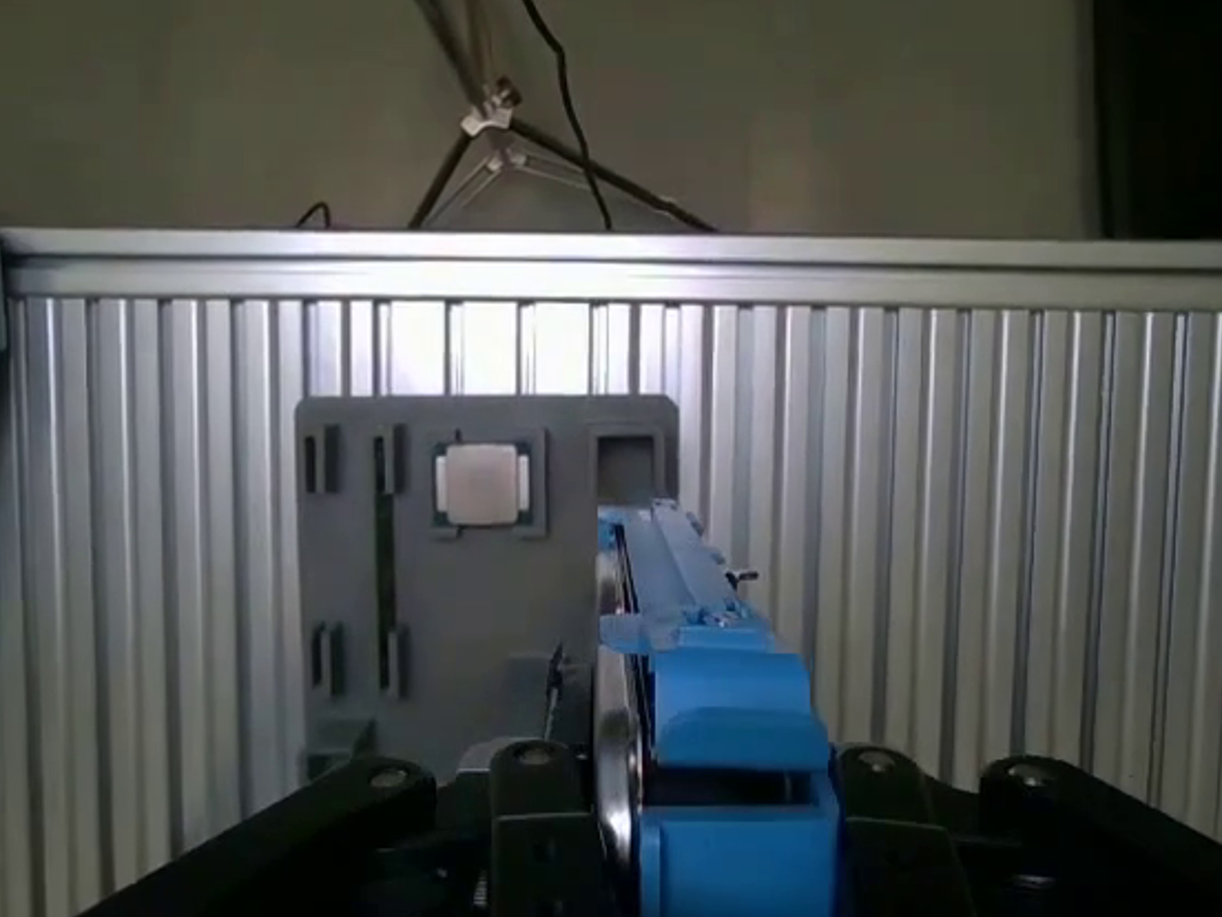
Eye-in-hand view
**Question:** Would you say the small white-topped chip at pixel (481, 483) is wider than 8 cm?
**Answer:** no

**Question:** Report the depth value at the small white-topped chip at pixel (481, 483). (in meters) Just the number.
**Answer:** 0.460

